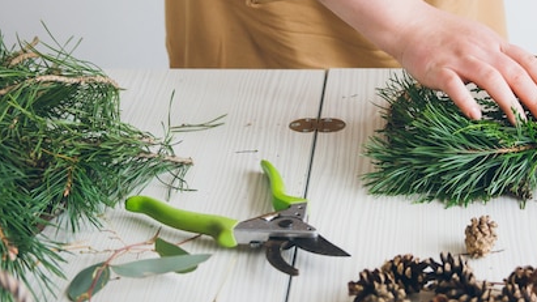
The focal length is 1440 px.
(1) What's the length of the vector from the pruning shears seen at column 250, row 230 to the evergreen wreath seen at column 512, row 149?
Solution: 26.1 cm
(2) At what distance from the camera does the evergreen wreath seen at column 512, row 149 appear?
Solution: 135.8 cm
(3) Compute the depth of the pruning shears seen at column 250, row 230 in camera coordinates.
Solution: 128.3 cm
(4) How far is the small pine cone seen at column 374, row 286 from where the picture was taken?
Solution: 119.7 cm
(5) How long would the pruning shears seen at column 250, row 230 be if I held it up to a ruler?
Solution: 20.3 cm
